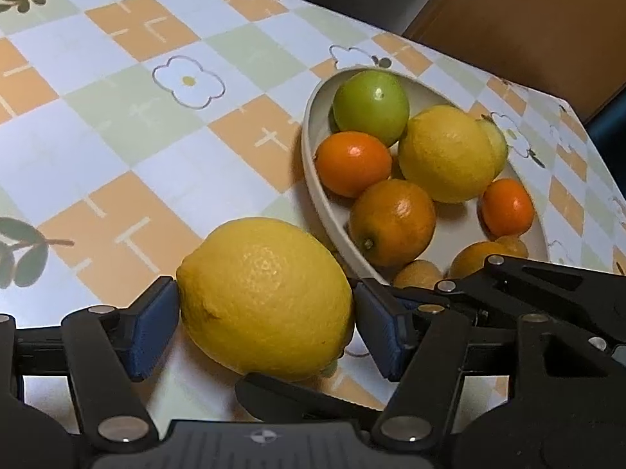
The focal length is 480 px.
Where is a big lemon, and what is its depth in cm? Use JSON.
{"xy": [266, 297], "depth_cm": 13.9}
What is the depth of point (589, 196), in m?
0.441
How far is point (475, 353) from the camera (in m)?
0.095
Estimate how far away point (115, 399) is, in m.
0.068
